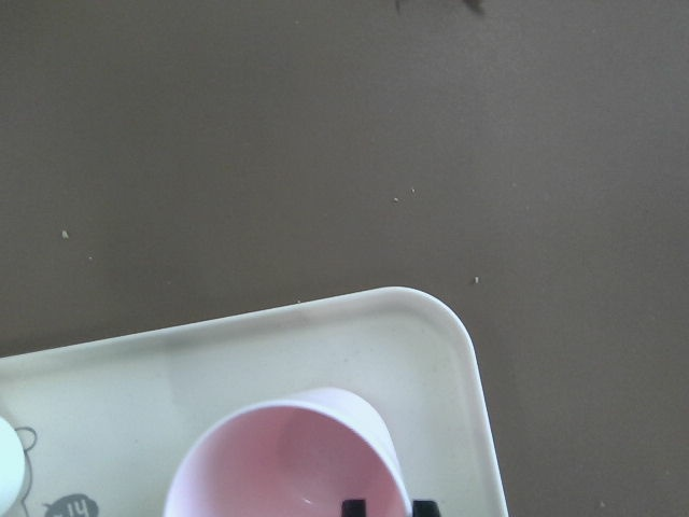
Operator: What distance separates the surface at column 197, row 416 from the surface at column 16, row 100 in mm?
Robot: 198
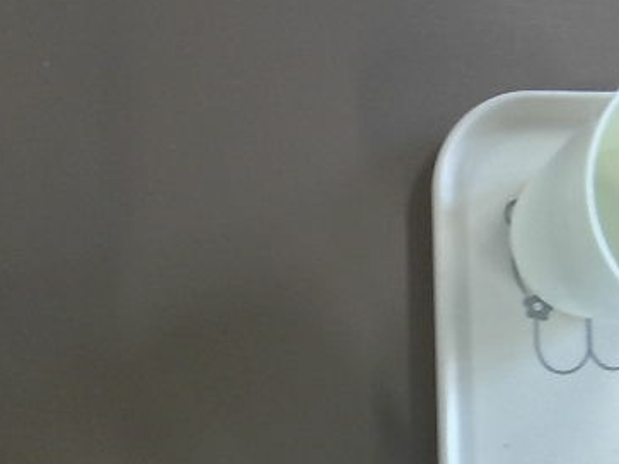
Operator: What distance separates the surface at column 362, row 162 from the surface at column 135, row 46 in mm?
Robot: 89
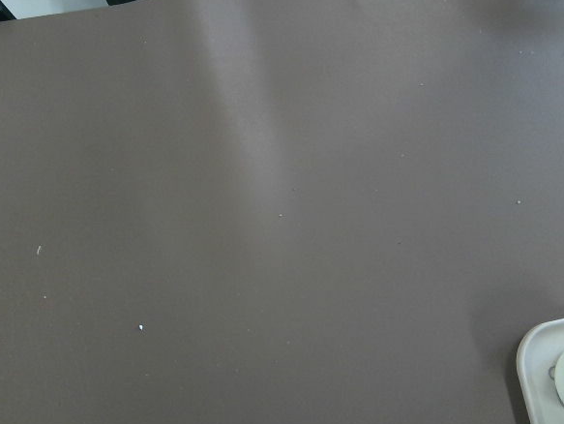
Operator: What distance separates the surface at column 76, row 304 from the surface at column 102, row 384 in mm?
Robot: 63
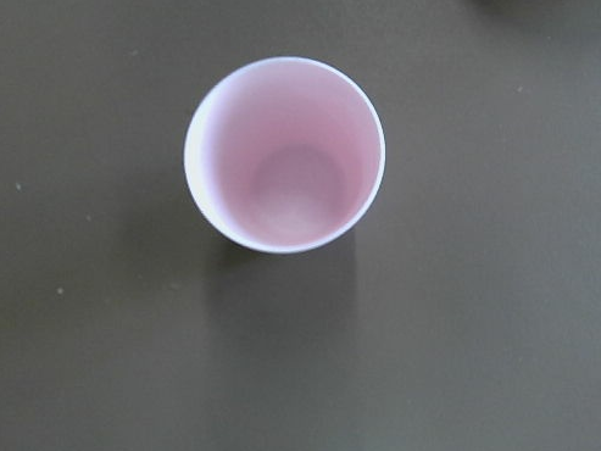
Operator: What distance separates the surface at column 205, row 313 from the surface at column 193, row 165 in mm?
Robot: 101
